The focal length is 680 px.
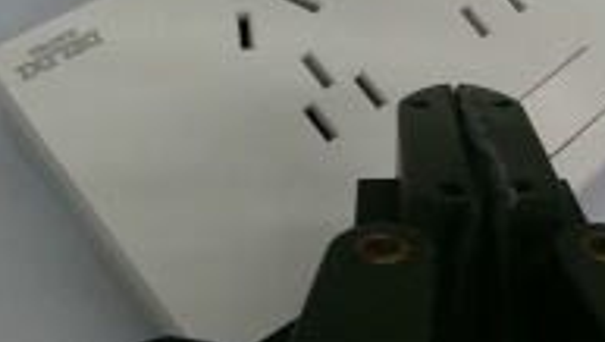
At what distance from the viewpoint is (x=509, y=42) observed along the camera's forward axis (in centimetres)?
14.6

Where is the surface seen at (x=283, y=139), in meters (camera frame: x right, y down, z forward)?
(-0.003, -0.006, 0.130)

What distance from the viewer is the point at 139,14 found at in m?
0.134

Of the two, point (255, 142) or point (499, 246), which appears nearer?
point (499, 246)

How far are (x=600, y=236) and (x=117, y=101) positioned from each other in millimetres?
88

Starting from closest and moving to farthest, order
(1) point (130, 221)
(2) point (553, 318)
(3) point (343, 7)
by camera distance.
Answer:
(2) point (553, 318) → (1) point (130, 221) → (3) point (343, 7)

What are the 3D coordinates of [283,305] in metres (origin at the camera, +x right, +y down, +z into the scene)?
(-0.003, 0.023, 0.120)

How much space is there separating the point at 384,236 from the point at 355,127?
59 mm

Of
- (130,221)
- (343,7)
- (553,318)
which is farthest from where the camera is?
(343,7)

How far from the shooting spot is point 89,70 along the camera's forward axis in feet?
0.421

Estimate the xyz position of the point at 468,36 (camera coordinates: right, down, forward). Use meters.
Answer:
(0.036, -0.030, 0.144)

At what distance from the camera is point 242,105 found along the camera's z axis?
0.131 metres

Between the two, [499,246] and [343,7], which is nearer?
[499,246]

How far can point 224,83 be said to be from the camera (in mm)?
132

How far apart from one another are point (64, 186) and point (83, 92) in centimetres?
1.7

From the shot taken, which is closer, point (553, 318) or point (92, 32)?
point (553, 318)

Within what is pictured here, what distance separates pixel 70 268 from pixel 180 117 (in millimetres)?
38

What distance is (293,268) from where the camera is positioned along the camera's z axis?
0.401 ft

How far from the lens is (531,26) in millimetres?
148

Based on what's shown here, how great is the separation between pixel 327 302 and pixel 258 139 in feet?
0.213

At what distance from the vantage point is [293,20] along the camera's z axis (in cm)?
13.8

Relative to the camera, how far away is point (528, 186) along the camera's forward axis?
80 mm
